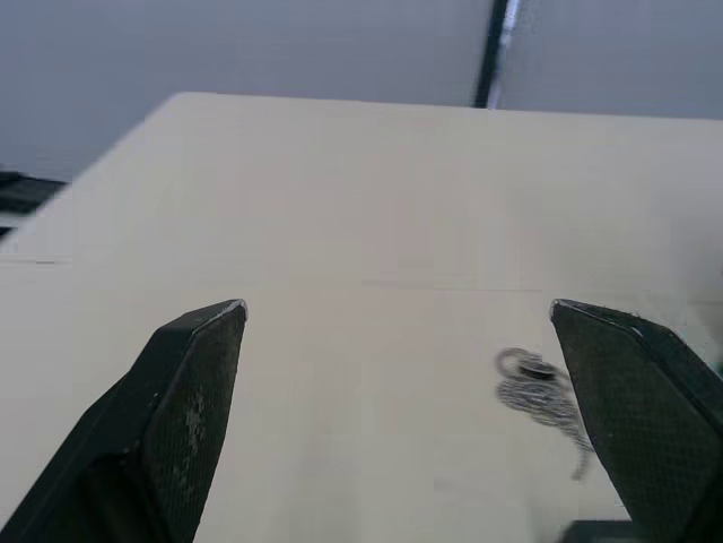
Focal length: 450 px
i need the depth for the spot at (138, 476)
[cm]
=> 5.6 cm from the camera.
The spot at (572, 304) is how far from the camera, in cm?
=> It's 9.0 cm away.
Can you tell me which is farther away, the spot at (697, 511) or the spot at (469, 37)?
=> The spot at (469, 37) is deeper.
